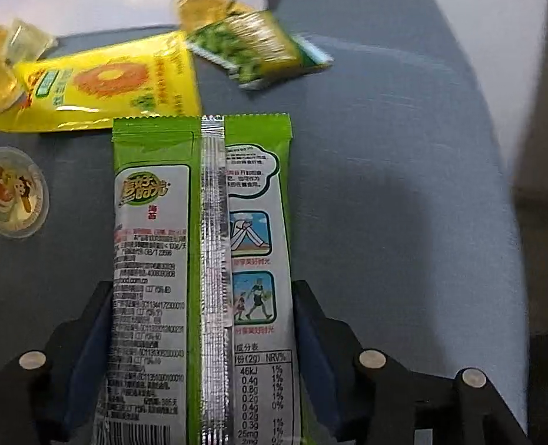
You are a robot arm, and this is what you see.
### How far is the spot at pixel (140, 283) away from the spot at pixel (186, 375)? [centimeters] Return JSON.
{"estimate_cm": 3.1}

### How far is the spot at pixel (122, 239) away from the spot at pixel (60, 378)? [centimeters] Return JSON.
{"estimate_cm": 5.2}

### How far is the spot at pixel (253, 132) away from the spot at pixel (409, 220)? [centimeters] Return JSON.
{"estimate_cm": 8.8}

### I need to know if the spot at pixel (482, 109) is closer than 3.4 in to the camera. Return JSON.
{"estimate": false}

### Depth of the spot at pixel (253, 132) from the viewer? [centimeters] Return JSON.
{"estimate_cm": 13.8}

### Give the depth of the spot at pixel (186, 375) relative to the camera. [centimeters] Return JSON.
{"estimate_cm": 9.1}

